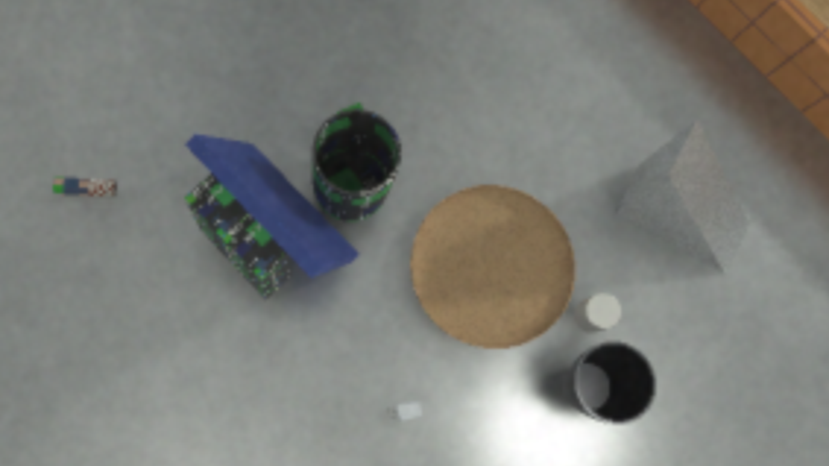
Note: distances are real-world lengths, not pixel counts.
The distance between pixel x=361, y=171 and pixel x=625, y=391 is 36.1 cm.
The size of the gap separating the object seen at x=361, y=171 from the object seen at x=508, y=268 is 4.7 cm.
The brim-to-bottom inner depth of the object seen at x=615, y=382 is 9.3 cm.
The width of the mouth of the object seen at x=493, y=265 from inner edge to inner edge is 17.5 cm.
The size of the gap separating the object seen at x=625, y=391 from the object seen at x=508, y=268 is 4.1 cm.
